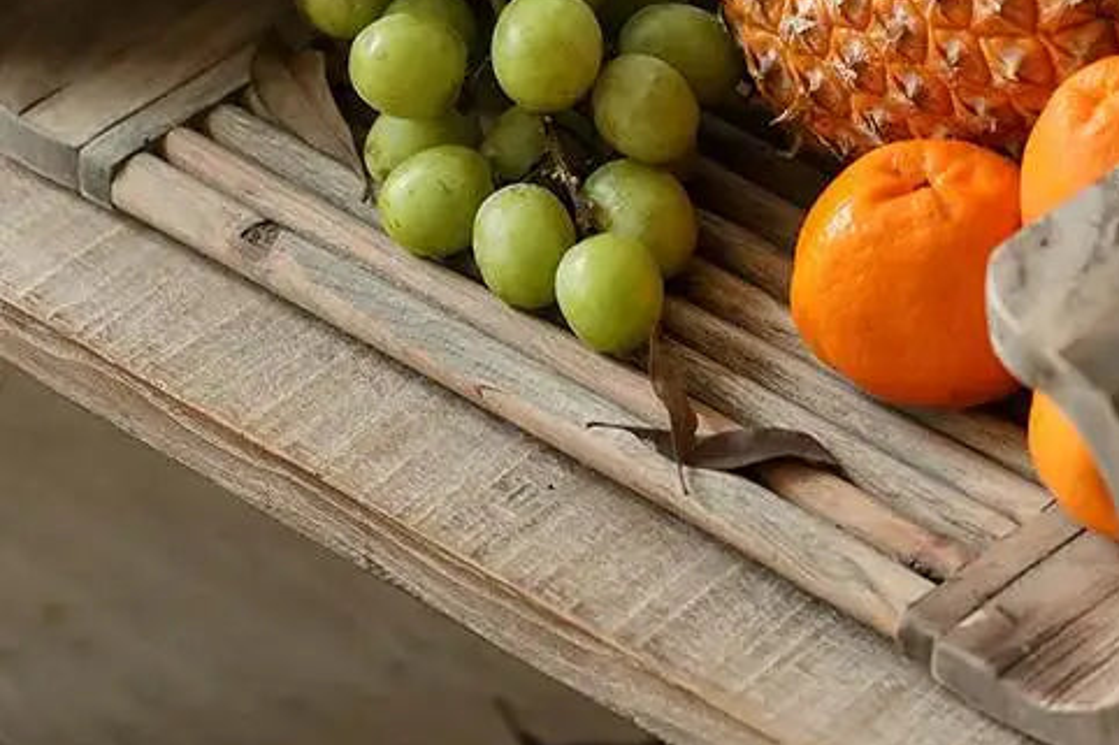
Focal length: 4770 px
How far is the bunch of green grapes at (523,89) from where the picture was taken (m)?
~1.278 meters.

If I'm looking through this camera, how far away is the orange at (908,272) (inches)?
~47.7 inches.

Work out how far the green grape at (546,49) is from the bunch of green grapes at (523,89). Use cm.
~1.3 centimeters.

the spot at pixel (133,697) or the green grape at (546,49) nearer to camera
The green grape at (546,49).

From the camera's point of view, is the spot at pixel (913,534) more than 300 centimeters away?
No.

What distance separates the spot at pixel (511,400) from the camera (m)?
~1.228 meters.

